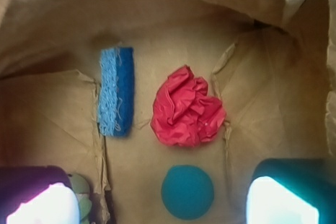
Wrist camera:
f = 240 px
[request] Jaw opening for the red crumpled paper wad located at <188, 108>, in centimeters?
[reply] 5.4 centimeters
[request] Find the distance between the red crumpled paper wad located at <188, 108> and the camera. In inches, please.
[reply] 6.6 inches
